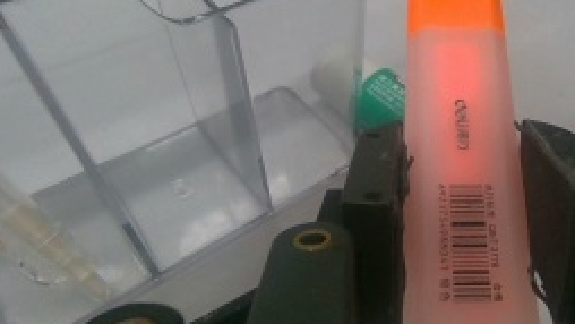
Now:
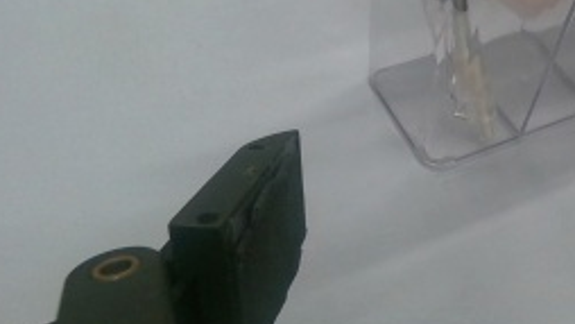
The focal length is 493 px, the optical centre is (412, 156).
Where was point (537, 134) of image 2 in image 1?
[189, 265]
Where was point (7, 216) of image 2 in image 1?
out of view
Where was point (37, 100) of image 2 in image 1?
out of view
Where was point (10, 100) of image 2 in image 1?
out of view
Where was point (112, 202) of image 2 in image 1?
out of view
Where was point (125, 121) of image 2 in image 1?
out of view
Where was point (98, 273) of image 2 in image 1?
on the gripper
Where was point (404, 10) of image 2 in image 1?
out of view
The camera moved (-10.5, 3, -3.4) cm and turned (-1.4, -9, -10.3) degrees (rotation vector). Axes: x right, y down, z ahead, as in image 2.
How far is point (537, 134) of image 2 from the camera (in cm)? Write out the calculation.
Match in image 1: (189, 265)
Lens distortion: small
With the camera's turn undone = (189, 265) rotated by (1.4, 9, 10.3) degrees = (264, 214)
Parallax in x = 264 - 537 = -273 px
Pixels from centre = 264 - 412 = -148 px
Depth = (focal length * move right - pixels from centre * move ahead) / parallax = (493 * (-10.5) - (-148) * (-3.4)) / (-273) = (-5176.5 - 503.2) / (-273) = -5679.7 / (-273) = 20.8 cm
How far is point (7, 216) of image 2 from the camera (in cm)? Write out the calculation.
Match in image 1: out of view, so can't triangulate
Depth by eye: about 16.4 cm
